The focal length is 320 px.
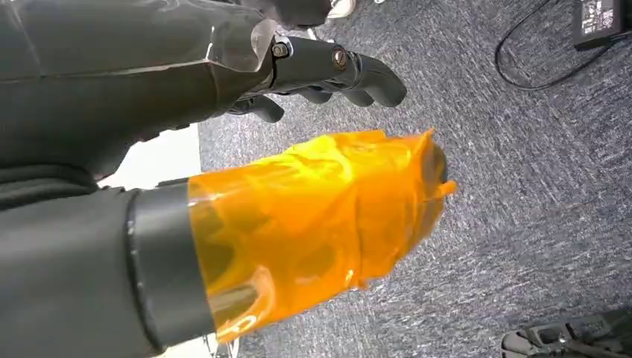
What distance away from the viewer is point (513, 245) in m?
0.50

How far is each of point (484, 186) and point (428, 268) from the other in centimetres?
18.7

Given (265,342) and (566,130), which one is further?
(265,342)

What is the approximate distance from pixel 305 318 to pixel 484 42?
0.75 metres

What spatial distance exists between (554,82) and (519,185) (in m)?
0.16

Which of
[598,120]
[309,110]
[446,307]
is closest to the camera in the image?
[598,120]

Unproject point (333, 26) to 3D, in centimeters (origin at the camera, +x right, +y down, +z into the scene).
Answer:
(3.3, -42.8, 88.3)

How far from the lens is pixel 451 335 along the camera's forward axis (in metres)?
0.56

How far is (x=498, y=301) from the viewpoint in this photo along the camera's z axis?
1.682 feet

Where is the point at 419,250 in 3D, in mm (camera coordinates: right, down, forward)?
(193, 137, 627)

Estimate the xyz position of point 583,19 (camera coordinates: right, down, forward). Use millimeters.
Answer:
(368, -228, 444)

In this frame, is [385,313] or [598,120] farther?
[385,313]

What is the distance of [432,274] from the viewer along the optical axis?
0.60m

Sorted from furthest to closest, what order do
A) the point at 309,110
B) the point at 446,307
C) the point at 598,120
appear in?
the point at 309,110, the point at 446,307, the point at 598,120

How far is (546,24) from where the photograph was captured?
49.8cm

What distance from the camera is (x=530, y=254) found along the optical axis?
0.49 meters

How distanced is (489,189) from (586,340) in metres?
0.24

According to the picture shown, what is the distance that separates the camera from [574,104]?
0.46m

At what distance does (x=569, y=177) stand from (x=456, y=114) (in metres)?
0.21

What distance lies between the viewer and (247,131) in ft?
3.80

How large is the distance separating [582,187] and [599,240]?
0.243ft

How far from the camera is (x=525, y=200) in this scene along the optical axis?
49.7cm
